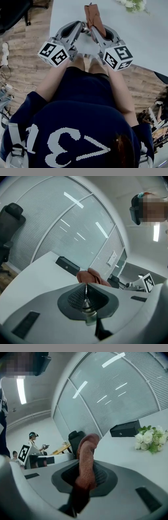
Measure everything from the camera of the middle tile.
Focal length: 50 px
(1) how about the point at (66,241), is it farther than 0.5 m from the camera
Answer yes or no.
Solution: yes
(2) How much distance separates the camera from the point at (71,239)? (in meters) Just the number.
Solution: 0.834
(3) For the point at (88,291) and the point at (107,227), whose distance to the camera is larger?
Solution: point at (107,227)
(4) What distance is the point at (46,242) from the camera at? (in meters) Just the number.
Solution: 0.672
(5) Estimate the distance from the camera to the point at (101,285). (in meters) Just the number.
Solution: 0.091
(6) distance from camera to the point at (91,255)? (in meters) Just the number.
Solution: 1.122
(7) The point at (71,239) and the point at (88,291): distance? (in meters) Just the number.
Solution: 0.884
